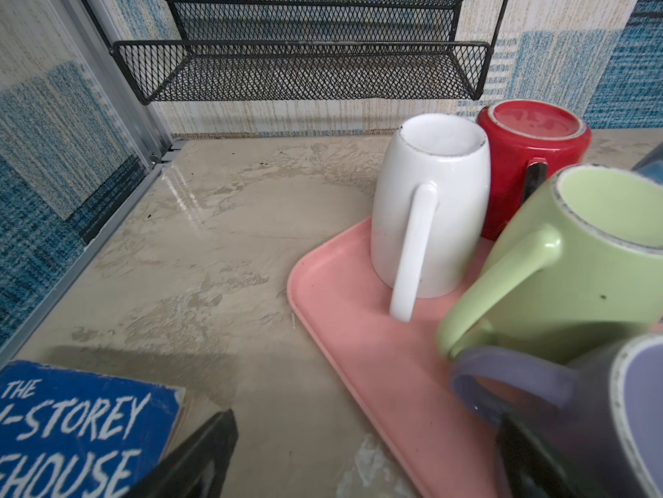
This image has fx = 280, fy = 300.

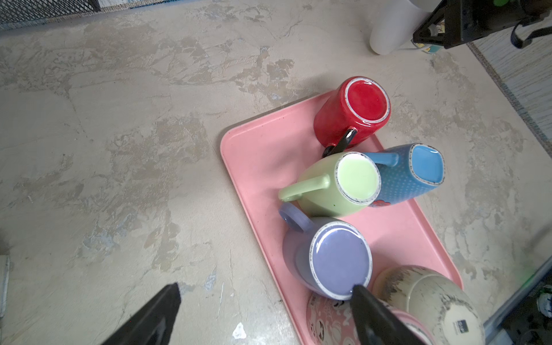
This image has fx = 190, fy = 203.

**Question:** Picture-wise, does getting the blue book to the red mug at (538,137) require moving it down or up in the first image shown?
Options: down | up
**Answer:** up

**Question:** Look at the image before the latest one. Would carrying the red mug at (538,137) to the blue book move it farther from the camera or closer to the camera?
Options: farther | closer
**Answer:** closer

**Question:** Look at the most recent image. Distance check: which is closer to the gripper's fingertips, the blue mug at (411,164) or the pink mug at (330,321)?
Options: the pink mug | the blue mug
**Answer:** the pink mug

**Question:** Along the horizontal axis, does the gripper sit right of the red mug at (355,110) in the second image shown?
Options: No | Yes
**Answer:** No

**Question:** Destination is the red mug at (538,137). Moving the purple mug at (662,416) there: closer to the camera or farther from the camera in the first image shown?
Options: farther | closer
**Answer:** farther

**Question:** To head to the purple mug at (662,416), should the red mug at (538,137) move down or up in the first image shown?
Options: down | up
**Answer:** down

